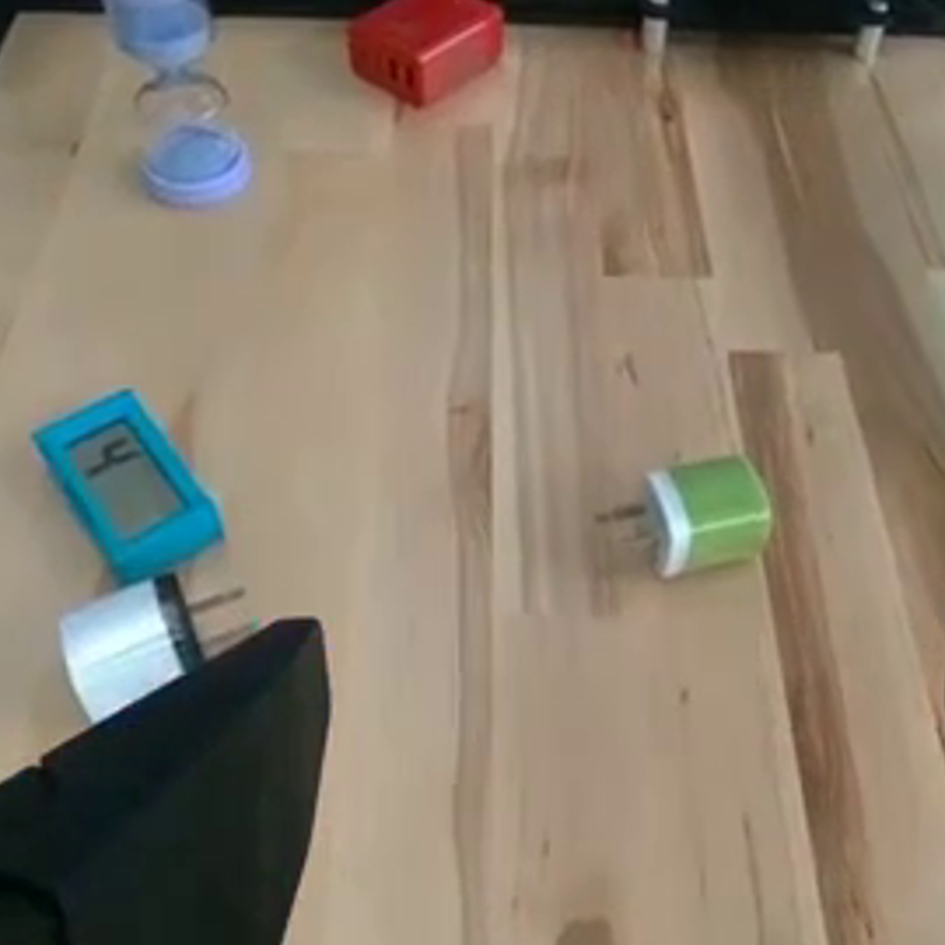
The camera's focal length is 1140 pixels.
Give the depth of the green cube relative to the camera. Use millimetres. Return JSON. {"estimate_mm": 347}
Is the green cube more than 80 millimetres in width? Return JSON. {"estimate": false}
